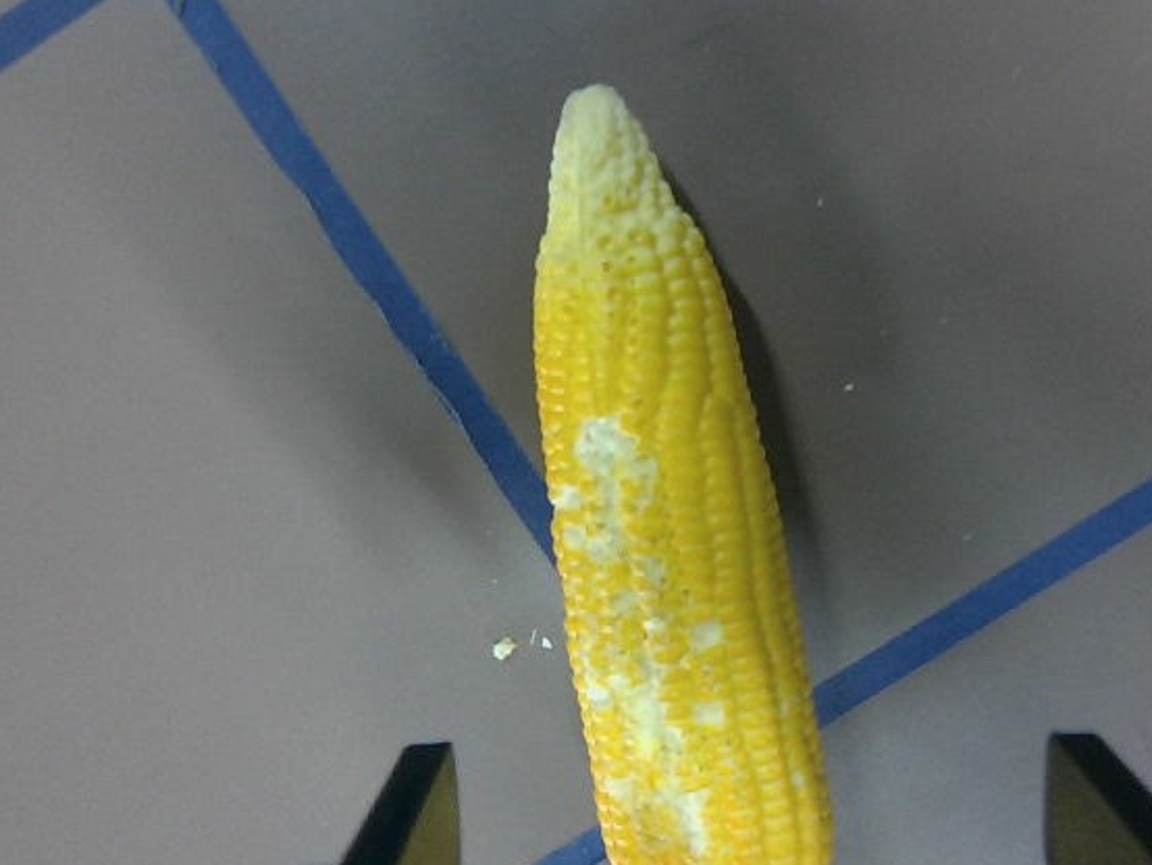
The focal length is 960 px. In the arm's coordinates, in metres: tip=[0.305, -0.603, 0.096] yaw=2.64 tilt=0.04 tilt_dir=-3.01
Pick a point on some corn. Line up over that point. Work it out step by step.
Corn: at (685, 637)
Spot straight below the gripper: (725, 682)
Gap right in the image ≈ -0.008 m
Gap up in the image ≈ 0.010 m
Image right, in the arm's axes = (cos(yaw), sin(yaw)) = (cos(2.64), sin(2.64)) = (-0.877, 0.481)
Image up, in the arm's axes = (-sin(yaw), cos(yaw)) = (-0.481, -0.877)
Move = gap right · image right + gap up · image up = -0.008 · (-0.877, 0.481) + 0.010 · (-0.481, -0.877) = (0.002, -0.013) m
New position = tip + move = (0.305, -0.603) + (0.002, -0.013) = (0.307, -0.616) m
Distance to move = √(0.002² + (-0.013)²) = 0.013 m
Lined up before the move (within 0.02 m)? 0.013 < 0.02, so yes
